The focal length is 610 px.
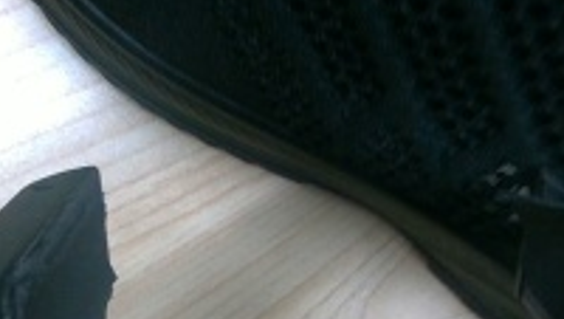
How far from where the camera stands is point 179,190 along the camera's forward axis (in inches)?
6.12

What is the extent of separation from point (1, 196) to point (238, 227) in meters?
0.059

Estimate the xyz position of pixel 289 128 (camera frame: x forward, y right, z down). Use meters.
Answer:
(0.140, 0.001, -0.007)

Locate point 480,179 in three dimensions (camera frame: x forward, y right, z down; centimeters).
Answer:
(11.9, 3.8, 0.4)

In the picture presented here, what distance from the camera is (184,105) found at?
0.147m

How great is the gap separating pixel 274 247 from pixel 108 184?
0.045 metres

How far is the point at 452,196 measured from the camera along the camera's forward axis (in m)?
0.124

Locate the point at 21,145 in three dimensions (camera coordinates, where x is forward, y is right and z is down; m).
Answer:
(0.153, -0.066, -0.003)

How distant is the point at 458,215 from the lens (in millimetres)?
125

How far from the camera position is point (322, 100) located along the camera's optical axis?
0.134 m

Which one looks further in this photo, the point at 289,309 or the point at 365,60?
the point at 289,309

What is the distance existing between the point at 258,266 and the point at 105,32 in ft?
0.219

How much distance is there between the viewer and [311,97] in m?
0.135

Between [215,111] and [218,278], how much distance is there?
0.042 m

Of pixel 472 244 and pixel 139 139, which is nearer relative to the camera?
pixel 472 244

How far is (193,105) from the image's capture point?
0.475 feet

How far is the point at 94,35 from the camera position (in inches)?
5.68

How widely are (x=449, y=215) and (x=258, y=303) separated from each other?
0.054m

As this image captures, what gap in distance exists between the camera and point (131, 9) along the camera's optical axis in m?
0.140

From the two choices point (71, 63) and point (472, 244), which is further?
point (71, 63)

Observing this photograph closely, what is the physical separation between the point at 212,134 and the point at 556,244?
0.286 feet
